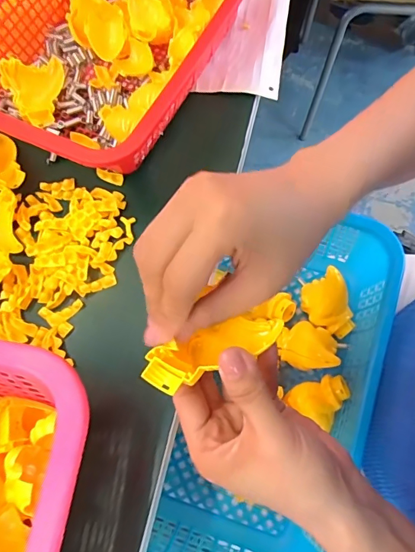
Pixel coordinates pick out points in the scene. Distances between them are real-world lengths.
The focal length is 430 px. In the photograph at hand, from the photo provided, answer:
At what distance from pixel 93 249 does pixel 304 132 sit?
3.556ft

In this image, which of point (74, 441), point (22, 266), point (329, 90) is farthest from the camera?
point (329, 90)

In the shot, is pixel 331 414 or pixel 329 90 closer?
pixel 331 414

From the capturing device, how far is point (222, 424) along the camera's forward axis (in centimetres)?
25.7

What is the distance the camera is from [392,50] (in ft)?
4.479

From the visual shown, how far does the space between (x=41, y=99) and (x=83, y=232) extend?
0.154m

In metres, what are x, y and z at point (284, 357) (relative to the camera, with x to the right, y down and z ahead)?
(0.082, 0.084, 0.436)

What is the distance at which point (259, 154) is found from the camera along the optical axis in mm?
1258

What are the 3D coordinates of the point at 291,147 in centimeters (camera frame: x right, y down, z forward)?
(26.8, -40.3, 130.2)

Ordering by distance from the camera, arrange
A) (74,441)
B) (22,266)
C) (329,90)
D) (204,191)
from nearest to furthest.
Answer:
(204,191)
(74,441)
(22,266)
(329,90)

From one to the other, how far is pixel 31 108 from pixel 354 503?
16.71 inches

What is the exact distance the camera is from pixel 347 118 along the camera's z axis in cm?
134.0

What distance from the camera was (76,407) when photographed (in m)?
0.255

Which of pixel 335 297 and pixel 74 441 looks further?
pixel 335 297

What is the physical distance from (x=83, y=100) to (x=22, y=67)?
0.202ft

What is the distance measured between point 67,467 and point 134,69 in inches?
14.32

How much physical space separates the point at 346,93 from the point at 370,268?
1.097 meters

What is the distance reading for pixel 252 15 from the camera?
0.459m

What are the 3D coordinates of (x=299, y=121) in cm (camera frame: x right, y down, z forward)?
(29.7, -49.6, 133.0)

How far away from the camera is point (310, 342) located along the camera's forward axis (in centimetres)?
42.0

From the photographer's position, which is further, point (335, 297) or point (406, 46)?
point (406, 46)

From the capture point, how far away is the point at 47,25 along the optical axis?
0.458 metres

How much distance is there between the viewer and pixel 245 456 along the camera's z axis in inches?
9.03
